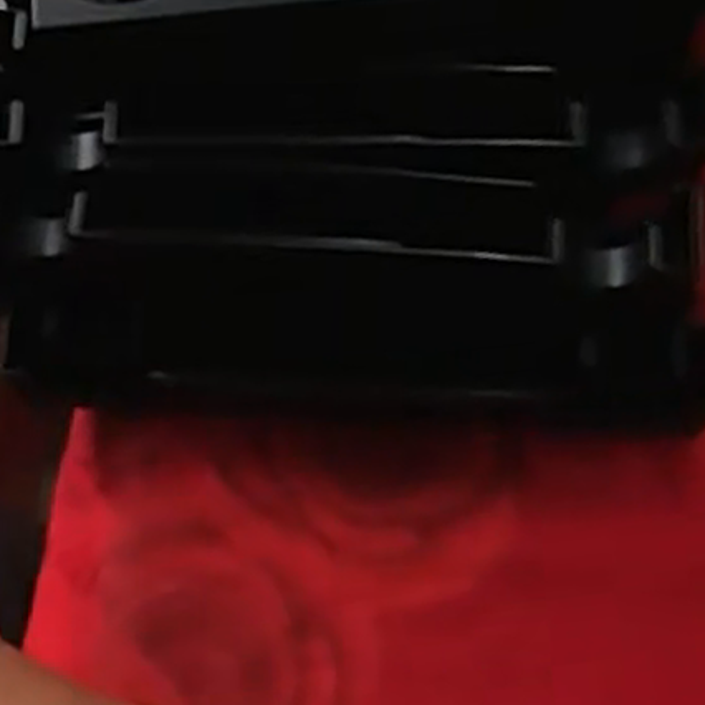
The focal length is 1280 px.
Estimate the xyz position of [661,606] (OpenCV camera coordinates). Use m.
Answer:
(0.086, 0.071, 0.355)

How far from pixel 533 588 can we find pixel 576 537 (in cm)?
1.9

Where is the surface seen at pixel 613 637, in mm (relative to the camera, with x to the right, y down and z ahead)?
(72, 79, 351)

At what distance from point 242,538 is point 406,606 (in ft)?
0.165

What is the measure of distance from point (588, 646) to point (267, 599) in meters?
0.090

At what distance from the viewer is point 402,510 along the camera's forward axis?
1.203ft

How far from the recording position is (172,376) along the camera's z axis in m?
0.351

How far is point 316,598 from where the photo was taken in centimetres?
35.6

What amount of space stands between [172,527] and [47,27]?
5.48 inches

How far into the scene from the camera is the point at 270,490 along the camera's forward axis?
14.45 inches

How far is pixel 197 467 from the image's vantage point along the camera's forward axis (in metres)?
0.372

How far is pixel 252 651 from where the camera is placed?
13.84 inches

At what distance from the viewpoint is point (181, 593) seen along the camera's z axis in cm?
35.8

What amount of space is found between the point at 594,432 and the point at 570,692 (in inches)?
2.96

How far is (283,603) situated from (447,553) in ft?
0.159

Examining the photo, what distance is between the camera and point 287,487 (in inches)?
14.48

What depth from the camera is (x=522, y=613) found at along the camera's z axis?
354 millimetres

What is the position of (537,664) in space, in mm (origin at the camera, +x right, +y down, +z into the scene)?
(51, 86, 349)
